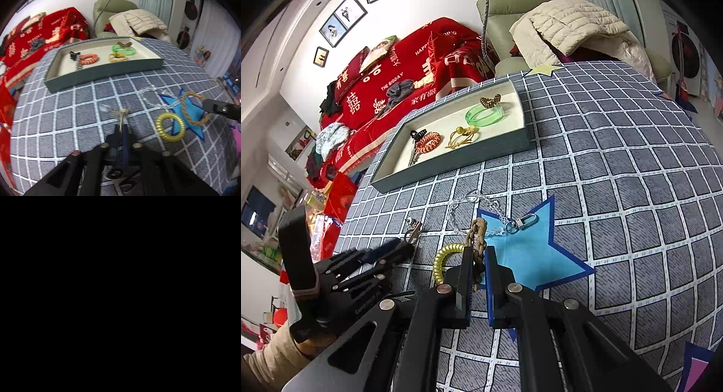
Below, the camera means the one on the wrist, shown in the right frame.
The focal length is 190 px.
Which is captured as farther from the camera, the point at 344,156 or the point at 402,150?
the point at 344,156

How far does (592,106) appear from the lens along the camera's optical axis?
0.736ft

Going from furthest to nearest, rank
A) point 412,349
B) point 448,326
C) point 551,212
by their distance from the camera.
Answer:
point 551,212 > point 448,326 > point 412,349

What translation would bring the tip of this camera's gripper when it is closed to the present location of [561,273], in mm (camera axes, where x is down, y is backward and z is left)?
(21, -9, -71)

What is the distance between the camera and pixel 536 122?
25.5 centimetres

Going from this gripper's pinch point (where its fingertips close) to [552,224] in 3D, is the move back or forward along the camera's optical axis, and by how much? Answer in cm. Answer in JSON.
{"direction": "forward", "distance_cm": 3.6}

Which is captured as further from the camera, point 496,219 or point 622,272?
point 496,219

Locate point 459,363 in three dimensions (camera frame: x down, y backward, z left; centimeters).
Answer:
(14.5, -12.5, 1.6)

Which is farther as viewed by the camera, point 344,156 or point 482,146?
point 344,156

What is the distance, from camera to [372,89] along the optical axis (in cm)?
142.7

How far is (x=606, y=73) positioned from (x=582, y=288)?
1.504ft

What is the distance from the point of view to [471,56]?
2.629 feet

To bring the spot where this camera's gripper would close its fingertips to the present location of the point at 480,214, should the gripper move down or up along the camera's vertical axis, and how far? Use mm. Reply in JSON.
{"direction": "up", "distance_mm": 27}

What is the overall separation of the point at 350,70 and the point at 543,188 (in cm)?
225.7

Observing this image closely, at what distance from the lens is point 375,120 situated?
4.205ft

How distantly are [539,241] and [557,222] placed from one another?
2.6 cm

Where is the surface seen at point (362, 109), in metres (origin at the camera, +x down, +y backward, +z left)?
(-1.090, -1.593, 1.283)

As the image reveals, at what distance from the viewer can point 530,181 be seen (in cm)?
20.3

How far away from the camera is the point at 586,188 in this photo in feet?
0.55

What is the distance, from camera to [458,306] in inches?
2.67

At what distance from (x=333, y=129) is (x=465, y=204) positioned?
2.48m

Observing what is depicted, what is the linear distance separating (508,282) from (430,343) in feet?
0.16

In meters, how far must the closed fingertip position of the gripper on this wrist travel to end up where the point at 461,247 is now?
0.06

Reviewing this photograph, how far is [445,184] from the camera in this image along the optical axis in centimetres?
26.3

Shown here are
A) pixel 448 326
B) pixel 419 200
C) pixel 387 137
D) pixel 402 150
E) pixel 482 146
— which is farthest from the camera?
pixel 387 137

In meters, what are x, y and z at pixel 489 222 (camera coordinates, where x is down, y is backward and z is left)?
(0.018, -0.197, -0.014)

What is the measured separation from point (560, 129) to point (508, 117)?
0.10 m
